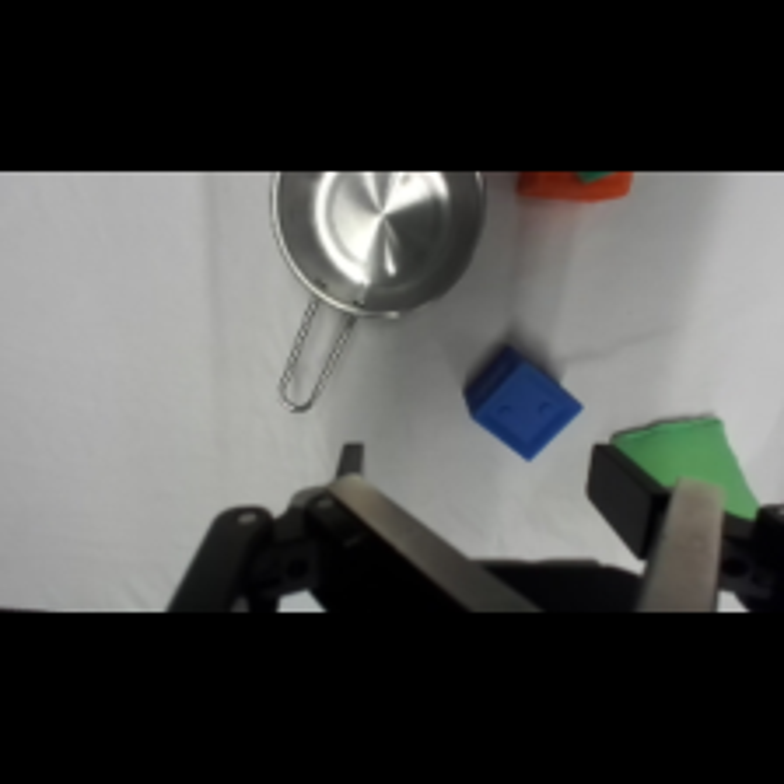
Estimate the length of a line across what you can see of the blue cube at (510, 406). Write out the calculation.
True size ~ 5.5 cm
Opposite edges: (489, 428), (546, 371)
Apparent size = sqrt((546 - 489)**2 + (428 - 371)**2) = 81 px
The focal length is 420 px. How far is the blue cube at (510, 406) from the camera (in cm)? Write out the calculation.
Distance = focal length * true size / apparent size = 420 * 5.5 / 81 = 28.5 cm
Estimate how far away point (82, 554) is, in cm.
41.2
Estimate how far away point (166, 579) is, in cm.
41.7
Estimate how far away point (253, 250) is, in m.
0.317
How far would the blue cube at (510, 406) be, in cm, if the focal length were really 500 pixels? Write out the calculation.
Distance = focal length * true size / apparent size = 500 * 5.5 / 81 = 34.0 cm
